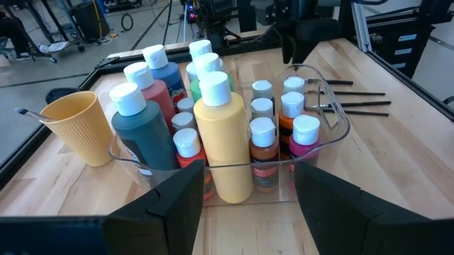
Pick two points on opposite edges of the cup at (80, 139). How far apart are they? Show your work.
True size ~ 11.9 cm
Edge pixels: (63, 96), (92, 166)
Size in the image = sqrt((92 - 63)**2 + (166 - 96)**2) = 76 px
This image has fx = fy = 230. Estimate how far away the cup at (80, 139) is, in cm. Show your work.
Distance = focal length * true size / size in the image = 230 * 11.9 / 76 = 36.0 cm
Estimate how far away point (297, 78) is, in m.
0.285
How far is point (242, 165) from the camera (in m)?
0.227
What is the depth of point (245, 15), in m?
0.841
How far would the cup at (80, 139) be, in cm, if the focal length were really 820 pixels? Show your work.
Distance = focal length * true size / size in the image = 820 * 11.9 / 76 = 128.4 cm
